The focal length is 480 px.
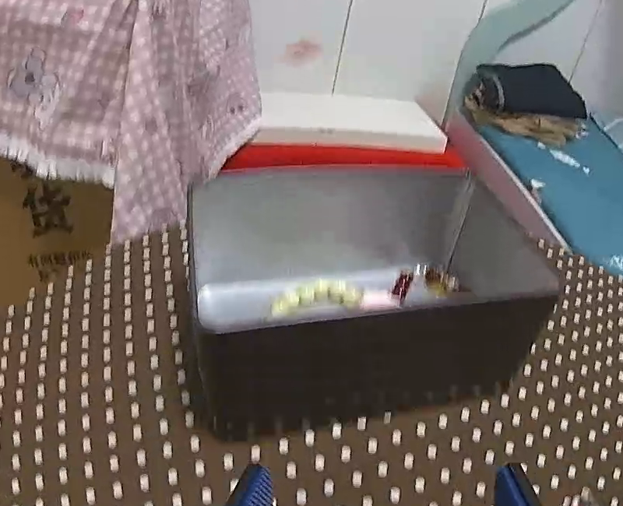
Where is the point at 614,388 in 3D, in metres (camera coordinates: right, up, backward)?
(0.167, -0.069, -0.220)

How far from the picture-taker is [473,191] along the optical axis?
0.794 ft

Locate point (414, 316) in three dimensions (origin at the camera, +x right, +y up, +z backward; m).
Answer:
(0.035, -0.021, -0.160)

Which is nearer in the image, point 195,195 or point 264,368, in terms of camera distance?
point 264,368

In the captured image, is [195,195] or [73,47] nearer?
[195,195]

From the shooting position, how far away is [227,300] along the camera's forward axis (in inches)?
9.73

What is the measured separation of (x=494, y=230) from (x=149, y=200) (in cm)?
58.2

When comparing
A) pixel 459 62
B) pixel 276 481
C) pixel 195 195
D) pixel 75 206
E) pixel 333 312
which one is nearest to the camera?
pixel 333 312

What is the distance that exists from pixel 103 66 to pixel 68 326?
0.526m

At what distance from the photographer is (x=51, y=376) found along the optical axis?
20.4cm

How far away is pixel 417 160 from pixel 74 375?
1172 mm

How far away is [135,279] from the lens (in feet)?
0.858

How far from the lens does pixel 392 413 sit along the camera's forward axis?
0.199 meters

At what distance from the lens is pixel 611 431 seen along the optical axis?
19.7 cm

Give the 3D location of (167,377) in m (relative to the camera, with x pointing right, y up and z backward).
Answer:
(-0.067, -0.054, -0.209)

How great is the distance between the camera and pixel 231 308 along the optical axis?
24.3 cm

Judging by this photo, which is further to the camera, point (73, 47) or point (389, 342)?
point (73, 47)

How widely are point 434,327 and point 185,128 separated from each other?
751mm

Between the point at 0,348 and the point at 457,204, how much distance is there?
25.7 cm

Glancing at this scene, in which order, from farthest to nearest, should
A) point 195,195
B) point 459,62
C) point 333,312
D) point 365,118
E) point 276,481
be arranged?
point 459,62 → point 365,118 → point 195,195 → point 276,481 → point 333,312

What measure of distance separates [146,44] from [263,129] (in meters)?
0.612

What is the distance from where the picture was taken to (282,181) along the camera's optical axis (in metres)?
0.224

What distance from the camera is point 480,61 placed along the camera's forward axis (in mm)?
1403
